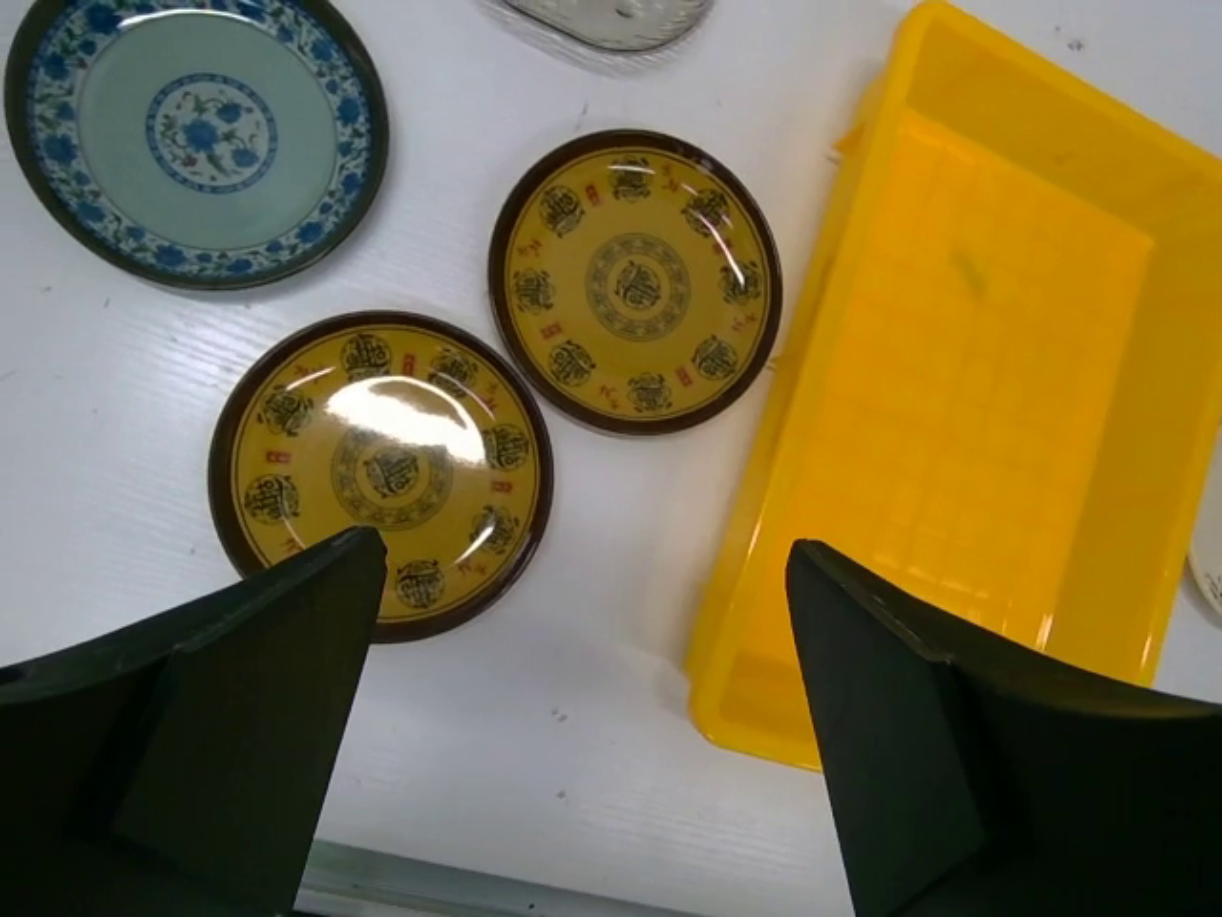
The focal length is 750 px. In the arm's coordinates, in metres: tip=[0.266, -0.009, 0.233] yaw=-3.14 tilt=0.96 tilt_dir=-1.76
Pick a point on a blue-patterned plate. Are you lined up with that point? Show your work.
Blue-patterned plate: pixel (195, 134)
Going straight down, the gripper lands at: (476, 519)
Error right in the image ~ -0.129 m
Error up in the image ~ 0.170 m
Image right, in the arm's axes = (cos(yaw), sin(yaw)) = (cos(-3.14), sin(-3.14)) = (-1.000, -0.002)
Image up, in the arm's axes = (-sin(yaw), cos(yaw)) = (0.002, -1.000)
Move = error right * image right + error up * image up = -0.129 * (-1.000, -0.002) + 0.170 * (0.002, -1.000) = (0.129, -0.170) m
New position = tip + move = (0.266, -0.009) + (0.129, -0.170) = (0.395, -0.179) m
Length of the move = sqrt(0.129**2 + (-0.170)**2) = 0.213 m
Lined up (within 0.02 m)? 0.213 >= 0.02, so no
